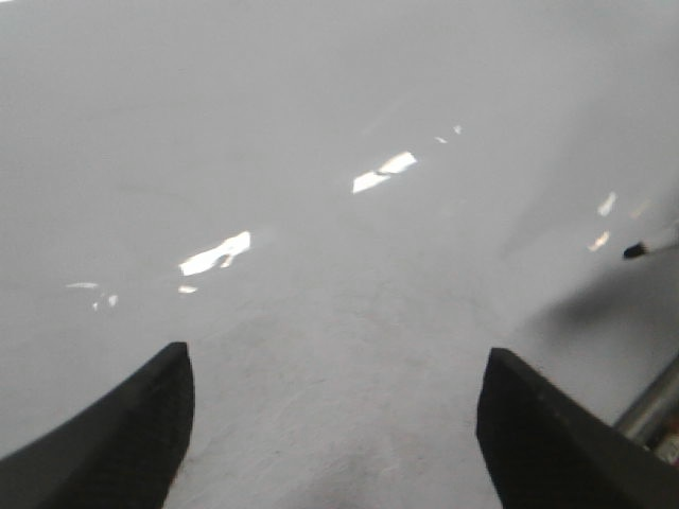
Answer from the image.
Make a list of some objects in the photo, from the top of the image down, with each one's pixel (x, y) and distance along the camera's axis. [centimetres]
black pointed object: [639, 249]; 25.5 cm
metal rod: [648, 413]; 28.5 cm

